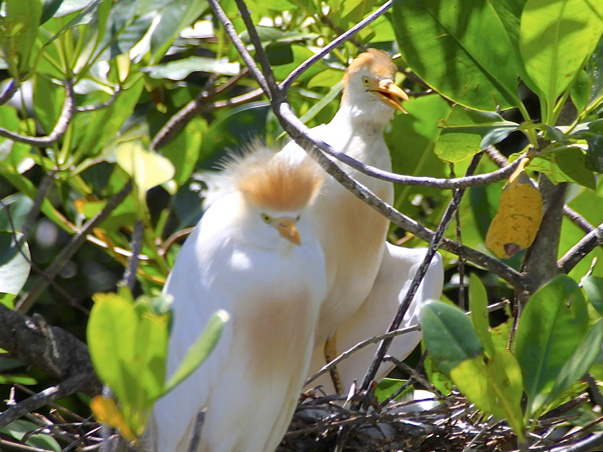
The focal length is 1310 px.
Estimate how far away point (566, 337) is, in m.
1.03
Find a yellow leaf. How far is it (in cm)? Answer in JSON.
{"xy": [516, 216], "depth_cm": 124.8}
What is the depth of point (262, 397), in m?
1.36
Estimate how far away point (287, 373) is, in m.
1.38
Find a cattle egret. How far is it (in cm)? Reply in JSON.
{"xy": [255, 338], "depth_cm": 135.2}
